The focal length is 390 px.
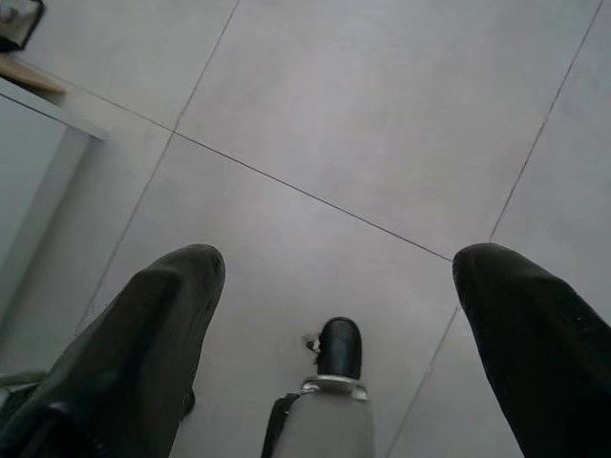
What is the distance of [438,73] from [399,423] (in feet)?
1.947

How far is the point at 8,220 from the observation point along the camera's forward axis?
60.1 centimetres

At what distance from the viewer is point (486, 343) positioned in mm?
86

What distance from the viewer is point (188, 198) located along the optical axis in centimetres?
70.2

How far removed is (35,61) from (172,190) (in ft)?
1.311

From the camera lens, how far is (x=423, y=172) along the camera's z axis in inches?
26.00

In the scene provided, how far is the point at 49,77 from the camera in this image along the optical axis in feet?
2.486

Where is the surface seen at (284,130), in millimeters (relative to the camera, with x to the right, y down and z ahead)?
(-37, -169, 692)

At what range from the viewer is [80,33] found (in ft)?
2.539

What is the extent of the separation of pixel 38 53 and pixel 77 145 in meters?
0.249

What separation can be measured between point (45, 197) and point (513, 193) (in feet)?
2.618

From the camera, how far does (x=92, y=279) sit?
2.348 feet

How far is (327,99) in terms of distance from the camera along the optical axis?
687 mm

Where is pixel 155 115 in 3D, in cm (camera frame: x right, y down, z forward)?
(-28.2, -20.3, 72.2)

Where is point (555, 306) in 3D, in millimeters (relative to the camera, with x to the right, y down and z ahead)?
(44, 14, 68)

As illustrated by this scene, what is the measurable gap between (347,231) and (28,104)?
511 mm

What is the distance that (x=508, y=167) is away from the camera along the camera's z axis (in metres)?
0.649

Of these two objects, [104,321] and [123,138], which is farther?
[123,138]

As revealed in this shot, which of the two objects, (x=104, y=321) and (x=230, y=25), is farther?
(x=230, y=25)

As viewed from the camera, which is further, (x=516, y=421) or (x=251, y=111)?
(x=251, y=111)

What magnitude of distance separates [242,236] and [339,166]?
209 mm
